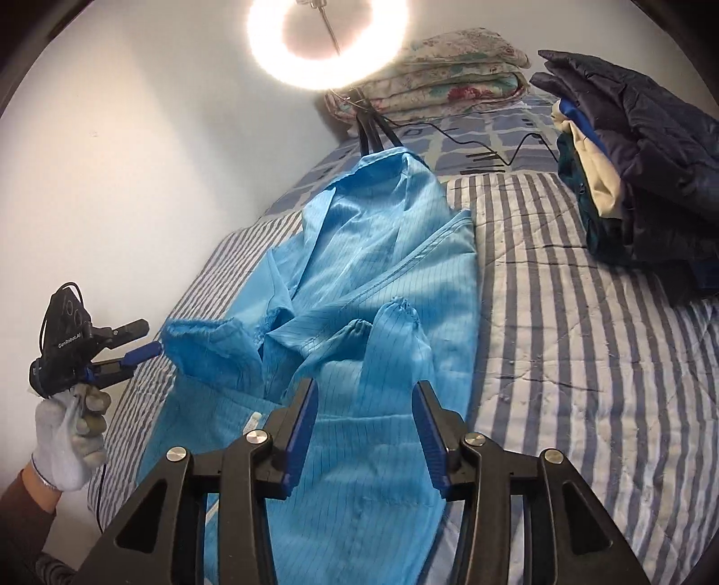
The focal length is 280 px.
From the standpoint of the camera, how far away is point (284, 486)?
0.064 meters

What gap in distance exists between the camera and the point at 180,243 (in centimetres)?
46.6

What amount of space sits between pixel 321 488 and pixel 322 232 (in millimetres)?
312

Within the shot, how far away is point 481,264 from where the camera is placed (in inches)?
9.85

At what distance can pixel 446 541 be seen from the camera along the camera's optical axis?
115mm

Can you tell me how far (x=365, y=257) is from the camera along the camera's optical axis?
0.295m

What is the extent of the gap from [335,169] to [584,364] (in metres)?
0.656

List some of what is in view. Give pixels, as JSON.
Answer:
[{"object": "folded floral quilt", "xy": [450, 77]}, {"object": "black cable", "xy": [517, 150]}, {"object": "coat", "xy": [382, 270]}, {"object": "ring light", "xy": [328, 45]}]

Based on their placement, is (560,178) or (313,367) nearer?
(313,367)

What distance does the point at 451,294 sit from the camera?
0.696 feet

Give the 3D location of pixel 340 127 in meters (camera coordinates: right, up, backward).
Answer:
(-0.073, 0.661, -0.845)

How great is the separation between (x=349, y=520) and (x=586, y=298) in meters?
0.243

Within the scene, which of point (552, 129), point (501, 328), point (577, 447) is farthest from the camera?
point (552, 129)

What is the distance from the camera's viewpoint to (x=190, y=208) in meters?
0.474

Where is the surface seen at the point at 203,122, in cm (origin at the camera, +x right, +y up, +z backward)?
(-35.4, 42.3, -44.2)

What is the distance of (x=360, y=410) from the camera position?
16.9 centimetres

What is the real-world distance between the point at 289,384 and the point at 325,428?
5.7 centimetres

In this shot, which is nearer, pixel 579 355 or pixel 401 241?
pixel 579 355
